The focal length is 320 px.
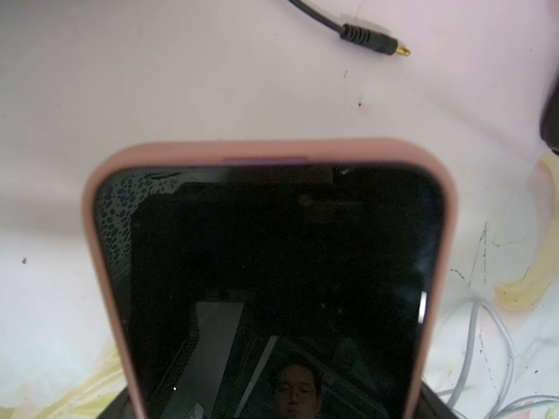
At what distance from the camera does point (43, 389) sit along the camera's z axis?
0.417ft

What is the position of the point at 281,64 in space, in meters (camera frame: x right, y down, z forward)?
(0.001, -0.062, 0.148)

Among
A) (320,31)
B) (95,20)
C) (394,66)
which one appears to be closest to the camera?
(95,20)

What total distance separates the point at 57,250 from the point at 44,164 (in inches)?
1.19

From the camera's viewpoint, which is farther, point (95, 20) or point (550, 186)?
point (550, 186)

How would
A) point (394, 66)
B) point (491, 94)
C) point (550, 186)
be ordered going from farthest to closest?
point (550, 186) > point (491, 94) > point (394, 66)

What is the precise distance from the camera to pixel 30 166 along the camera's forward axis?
111mm

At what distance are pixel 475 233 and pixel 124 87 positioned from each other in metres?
0.259

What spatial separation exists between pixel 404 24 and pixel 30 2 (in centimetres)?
16.9

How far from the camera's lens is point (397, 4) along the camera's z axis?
0.569ft

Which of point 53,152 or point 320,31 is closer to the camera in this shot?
point 53,152

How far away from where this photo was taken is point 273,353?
7.5 centimetres

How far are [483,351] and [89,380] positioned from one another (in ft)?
1.073

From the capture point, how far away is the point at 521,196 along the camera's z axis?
0.279 metres

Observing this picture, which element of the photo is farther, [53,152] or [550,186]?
[550,186]

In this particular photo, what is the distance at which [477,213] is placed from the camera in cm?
25.2

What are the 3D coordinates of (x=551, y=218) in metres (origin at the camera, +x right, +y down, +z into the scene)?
(0.262, 0.008, 0.316)

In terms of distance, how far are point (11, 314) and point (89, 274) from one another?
0.028m

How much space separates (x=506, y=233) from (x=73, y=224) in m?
0.316

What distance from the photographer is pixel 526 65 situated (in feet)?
0.796

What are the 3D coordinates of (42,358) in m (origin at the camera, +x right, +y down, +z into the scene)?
(-0.093, 0.055, 0.125)

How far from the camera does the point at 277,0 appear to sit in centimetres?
14.2

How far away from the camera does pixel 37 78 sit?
4.22 inches
